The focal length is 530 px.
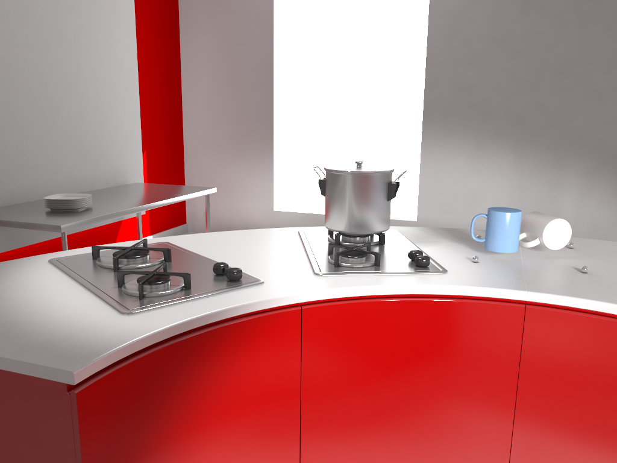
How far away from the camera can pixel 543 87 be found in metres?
4.29

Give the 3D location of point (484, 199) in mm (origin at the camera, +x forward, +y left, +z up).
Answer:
(4605, -1514, 278)

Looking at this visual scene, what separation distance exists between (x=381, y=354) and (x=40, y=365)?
0.66 metres

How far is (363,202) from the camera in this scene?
137 centimetres

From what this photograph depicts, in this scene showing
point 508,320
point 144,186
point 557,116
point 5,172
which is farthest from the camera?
point 557,116

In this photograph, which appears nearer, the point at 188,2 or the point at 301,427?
the point at 301,427

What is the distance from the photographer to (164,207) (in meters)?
5.25

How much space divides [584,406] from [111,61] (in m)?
3.85

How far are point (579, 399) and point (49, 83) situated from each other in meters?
3.46

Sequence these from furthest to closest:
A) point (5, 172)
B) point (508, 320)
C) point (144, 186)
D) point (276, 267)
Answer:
1. point (144, 186)
2. point (5, 172)
3. point (276, 267)
4. point (508, 320)

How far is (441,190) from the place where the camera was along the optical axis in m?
4.71

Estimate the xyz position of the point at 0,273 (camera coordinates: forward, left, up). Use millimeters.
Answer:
(1144, 659, -90)

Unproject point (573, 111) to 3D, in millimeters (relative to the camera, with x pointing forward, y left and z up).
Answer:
(4251, -2107, 956)

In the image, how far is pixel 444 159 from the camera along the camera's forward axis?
4650 mm

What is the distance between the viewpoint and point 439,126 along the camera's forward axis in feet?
15.1

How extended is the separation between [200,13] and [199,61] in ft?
1.44

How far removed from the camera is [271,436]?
107cm

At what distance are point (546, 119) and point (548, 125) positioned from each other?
6cm

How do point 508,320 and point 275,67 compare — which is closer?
point 508,320

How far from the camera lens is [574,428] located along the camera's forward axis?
108cm

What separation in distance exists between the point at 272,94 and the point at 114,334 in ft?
14.6

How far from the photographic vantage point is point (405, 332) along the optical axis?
1122 millimetres

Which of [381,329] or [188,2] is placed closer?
[381,329]
